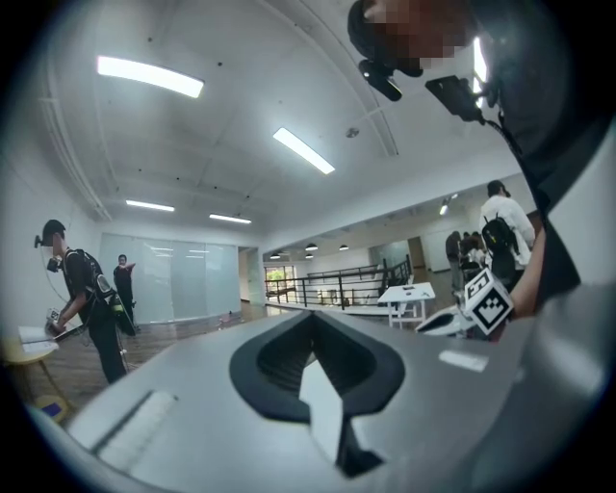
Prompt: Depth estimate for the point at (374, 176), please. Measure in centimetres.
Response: 300.8 cm

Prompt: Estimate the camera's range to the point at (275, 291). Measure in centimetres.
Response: 505.1 cm

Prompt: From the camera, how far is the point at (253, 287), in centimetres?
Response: 523.3 cm

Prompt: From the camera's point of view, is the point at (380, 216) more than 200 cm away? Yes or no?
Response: Yes

